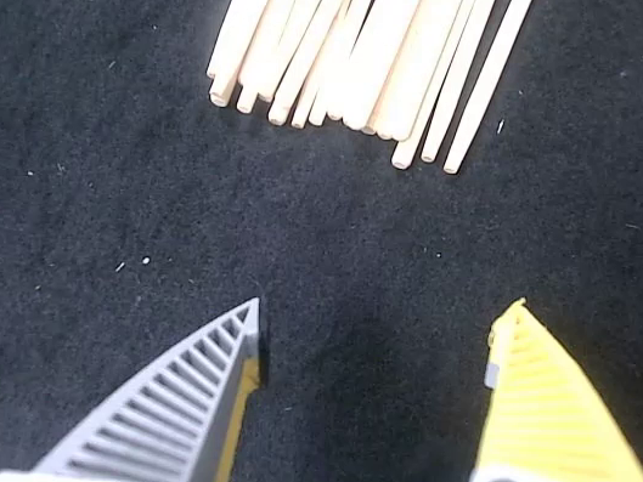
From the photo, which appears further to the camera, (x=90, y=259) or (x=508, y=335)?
(x=90, y=259)

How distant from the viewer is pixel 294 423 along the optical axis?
0.15m

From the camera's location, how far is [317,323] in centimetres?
15.3

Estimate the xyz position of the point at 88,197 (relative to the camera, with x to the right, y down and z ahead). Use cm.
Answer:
(-7.2, -1.4, 16.7)

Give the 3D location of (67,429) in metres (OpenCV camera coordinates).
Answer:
(-0.070, 0.052, 0.150)

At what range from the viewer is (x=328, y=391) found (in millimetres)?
148

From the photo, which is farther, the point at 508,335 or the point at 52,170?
the point at 52,170

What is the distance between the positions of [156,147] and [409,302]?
9.0cm

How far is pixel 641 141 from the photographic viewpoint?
0.528 feet

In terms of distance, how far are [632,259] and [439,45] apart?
0.08 meters

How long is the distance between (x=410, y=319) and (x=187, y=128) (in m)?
0.09

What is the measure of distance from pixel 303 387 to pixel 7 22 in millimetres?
162

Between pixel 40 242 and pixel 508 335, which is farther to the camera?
pixel 40 242

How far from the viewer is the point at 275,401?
0.15 metres

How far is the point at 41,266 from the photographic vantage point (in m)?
0.16

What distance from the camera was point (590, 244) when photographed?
0.506ft

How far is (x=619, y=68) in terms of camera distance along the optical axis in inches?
6.59

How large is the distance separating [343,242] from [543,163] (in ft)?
0.20

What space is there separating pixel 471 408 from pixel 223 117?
0.11 meters

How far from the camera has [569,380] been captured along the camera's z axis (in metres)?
0.11

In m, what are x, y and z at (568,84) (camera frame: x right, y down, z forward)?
(0.073, -0.046, 0.167)
